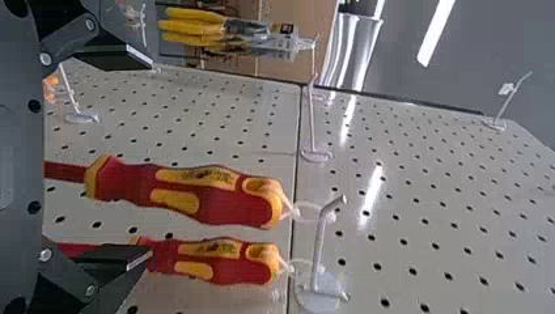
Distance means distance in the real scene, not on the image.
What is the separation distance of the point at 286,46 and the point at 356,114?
0.496 feet

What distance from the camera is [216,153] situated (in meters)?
0.32

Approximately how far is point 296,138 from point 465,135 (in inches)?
11.05

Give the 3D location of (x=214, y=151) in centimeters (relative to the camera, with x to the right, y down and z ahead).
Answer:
(-7.6, -0.5, 32.0)

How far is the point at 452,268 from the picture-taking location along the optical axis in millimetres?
233

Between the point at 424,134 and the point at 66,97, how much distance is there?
51.5 cm

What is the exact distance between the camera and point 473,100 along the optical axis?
1993 millimetres

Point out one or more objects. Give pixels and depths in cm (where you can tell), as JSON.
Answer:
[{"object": "white wire hook", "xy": [321, 226]}, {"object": "pegboard", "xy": [419, 162], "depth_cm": 35.9}]

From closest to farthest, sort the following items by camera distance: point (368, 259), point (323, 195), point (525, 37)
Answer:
1. point (368, 259)
2. point (323, 195)
3. point (525, 37)

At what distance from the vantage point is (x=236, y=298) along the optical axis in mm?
189

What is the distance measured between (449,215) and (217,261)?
0.24 metres

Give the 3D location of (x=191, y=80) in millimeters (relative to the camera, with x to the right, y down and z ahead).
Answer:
(-153, -128, 482)

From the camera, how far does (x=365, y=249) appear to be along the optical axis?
0.24 meters

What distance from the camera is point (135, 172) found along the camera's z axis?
0.455 ft

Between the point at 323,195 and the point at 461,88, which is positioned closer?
the point at 323,195

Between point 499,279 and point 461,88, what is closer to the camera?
point 499,279

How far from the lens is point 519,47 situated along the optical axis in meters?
1.79

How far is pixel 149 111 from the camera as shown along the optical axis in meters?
0.38
